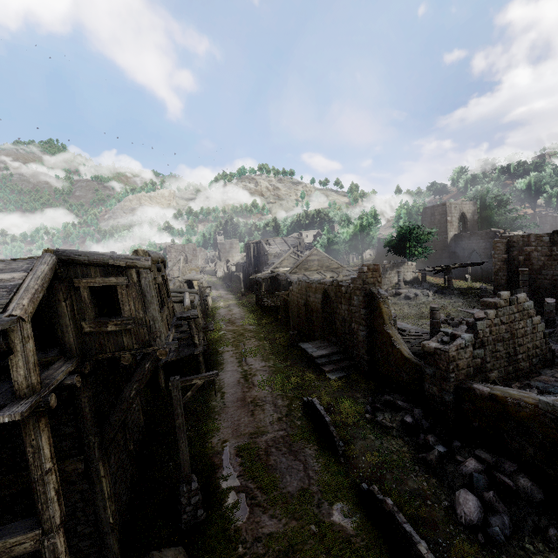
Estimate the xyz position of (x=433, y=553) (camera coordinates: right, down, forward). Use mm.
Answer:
(4414, 7820, 7957)

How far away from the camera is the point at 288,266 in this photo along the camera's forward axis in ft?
165

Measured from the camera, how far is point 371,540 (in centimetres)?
780

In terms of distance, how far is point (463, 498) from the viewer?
29.4 ft

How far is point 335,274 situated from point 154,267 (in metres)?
28.5

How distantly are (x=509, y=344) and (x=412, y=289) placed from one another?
18099 mm

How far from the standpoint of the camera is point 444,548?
804cm

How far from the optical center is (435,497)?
31.1ft

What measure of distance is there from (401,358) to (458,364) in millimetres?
3141

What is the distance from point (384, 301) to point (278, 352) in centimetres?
983

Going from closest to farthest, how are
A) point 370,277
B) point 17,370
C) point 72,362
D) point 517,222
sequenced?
1. point 17,370
2. point 72,362
3. point 370,277
4. point 517,222

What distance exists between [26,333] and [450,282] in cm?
3389

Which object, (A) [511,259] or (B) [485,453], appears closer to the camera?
(B) [485,453]

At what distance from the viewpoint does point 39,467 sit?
571 cm

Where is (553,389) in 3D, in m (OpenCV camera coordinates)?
(12.05, 4.85, 12.27)

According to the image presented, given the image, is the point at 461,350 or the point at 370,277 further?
the point at 370,277

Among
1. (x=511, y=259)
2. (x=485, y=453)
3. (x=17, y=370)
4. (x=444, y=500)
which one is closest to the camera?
(x=17, y=370)

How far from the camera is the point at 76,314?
25.6 feet

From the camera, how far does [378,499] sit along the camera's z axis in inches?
344

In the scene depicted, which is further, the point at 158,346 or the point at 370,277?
the point at 370,277

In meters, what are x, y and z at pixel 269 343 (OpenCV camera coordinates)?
(-0.81, 5.71, 24.55)

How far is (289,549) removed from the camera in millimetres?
8031

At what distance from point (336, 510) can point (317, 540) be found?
3.64ft
